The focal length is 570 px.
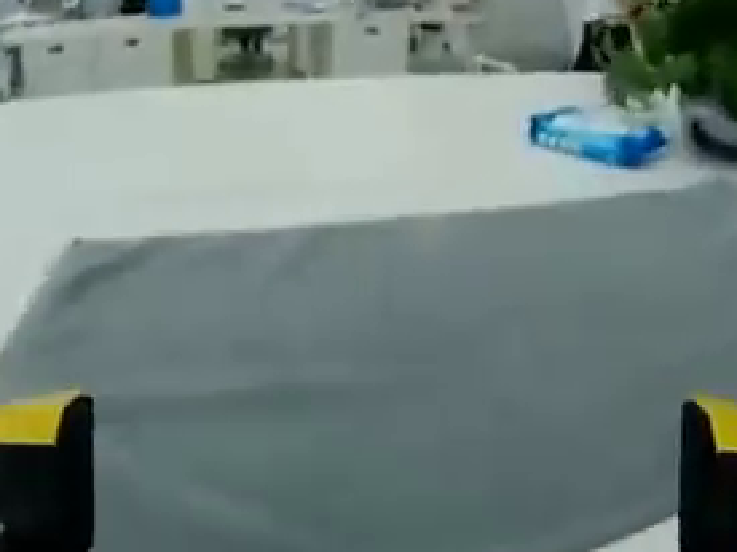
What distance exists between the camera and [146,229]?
1.573ft

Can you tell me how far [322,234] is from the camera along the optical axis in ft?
1.568

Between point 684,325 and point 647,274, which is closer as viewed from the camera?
point 684,325

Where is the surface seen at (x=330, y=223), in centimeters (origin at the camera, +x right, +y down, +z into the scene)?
(-3.3, -4.6, 49.9)

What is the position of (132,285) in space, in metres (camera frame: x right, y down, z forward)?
(-0.174, 0.012, 0.398)

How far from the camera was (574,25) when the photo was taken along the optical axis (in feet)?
7.221

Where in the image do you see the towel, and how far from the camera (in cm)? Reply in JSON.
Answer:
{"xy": [435, 365], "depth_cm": 32.9}

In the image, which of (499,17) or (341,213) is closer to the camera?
(341,213)

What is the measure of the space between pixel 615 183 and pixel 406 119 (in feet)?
1.148

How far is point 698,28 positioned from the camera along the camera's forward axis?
59.6cm

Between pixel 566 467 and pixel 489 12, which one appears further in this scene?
pixel 489 12

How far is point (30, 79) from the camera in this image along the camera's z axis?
2.225m

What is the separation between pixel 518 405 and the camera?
0.968 ft

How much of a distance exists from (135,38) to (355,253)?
7.967ft

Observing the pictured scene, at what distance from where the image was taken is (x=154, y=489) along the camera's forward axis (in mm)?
240

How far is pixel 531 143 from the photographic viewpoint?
0.720m

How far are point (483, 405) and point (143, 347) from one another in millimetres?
205

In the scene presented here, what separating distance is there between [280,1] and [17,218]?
307.3 centimetres
